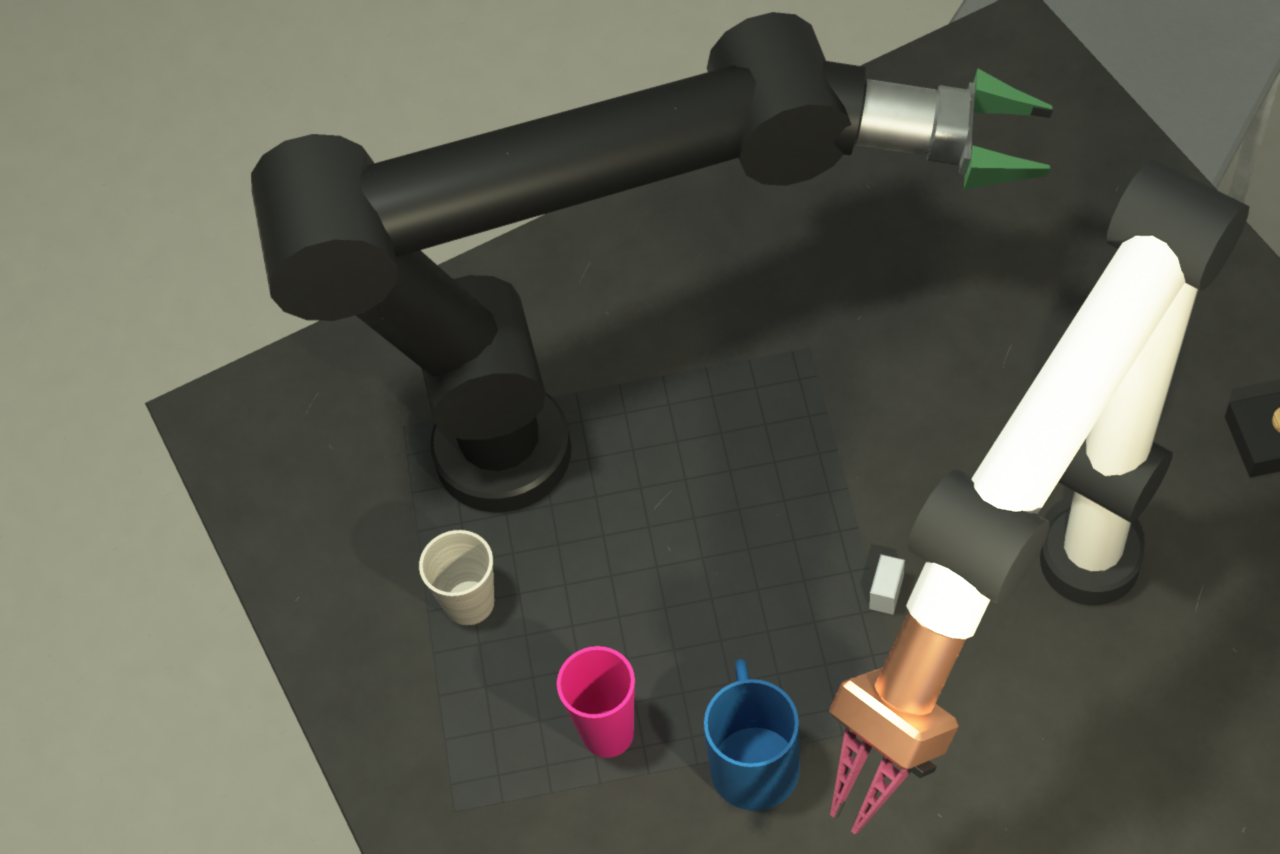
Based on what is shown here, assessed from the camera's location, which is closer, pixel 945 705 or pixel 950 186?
pixel 945 705

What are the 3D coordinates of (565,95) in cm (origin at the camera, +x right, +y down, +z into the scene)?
(-12.8, -56.8, 341.3)

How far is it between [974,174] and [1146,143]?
459 millimetres

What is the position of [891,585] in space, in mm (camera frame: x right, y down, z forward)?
(229, 144, 1816)

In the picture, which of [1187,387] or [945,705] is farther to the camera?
[1187,387]

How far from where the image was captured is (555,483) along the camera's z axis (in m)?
1.932

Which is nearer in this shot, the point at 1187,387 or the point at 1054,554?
the point at 1054,554

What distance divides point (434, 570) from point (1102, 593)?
0.611m

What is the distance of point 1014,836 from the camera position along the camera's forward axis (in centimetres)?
172.0

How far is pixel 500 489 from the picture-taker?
1.904 metres

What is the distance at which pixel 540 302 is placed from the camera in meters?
2.060

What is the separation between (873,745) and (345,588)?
2.073ft

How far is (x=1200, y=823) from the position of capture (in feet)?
5.618

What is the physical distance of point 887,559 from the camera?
1.830 meters

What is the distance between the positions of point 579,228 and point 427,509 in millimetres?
364

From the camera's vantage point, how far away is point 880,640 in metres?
1.827

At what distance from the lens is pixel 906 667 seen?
1451 mm
